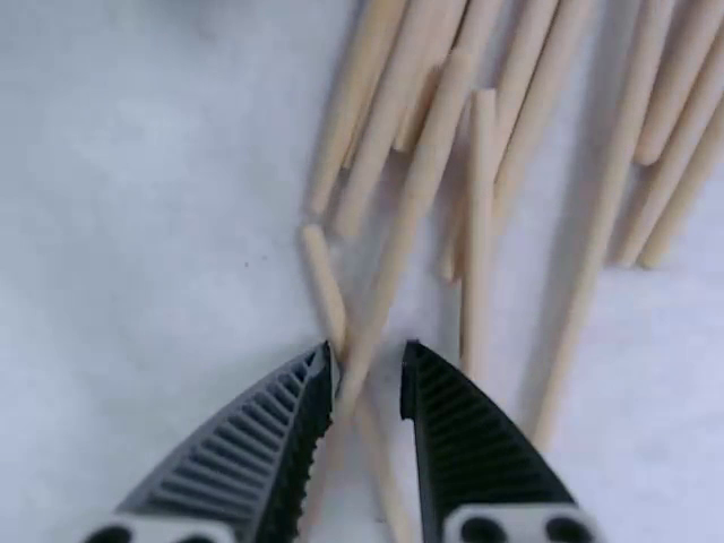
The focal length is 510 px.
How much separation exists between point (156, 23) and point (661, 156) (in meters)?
0.10

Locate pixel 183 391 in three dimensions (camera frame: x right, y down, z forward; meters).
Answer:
(-0.044, 0.033, 0.135)

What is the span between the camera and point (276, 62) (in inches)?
4.09

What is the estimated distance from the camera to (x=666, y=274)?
0.367 feet

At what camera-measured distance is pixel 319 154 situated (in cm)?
10.9

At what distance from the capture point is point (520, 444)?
0.09 metres

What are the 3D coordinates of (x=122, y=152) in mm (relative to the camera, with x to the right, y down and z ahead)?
(-50, -25, 113)

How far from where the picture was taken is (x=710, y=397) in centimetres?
12.1

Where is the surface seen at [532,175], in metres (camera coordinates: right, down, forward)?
(0.038, -0.019, 0.109)

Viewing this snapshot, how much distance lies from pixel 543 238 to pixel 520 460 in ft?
0.16

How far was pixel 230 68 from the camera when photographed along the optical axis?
0.10 metres

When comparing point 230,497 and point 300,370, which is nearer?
point 230,497

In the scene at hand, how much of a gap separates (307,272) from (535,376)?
0.200 ft

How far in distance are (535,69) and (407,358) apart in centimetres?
6.7

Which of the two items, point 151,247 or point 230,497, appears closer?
point 230,497

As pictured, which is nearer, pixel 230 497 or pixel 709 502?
pixel 230 497

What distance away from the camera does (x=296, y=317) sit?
0.407ft

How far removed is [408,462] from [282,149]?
0.09 metres

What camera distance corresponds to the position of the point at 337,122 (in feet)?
0.34

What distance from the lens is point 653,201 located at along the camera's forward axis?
10.4 cm

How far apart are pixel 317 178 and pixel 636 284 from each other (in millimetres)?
74
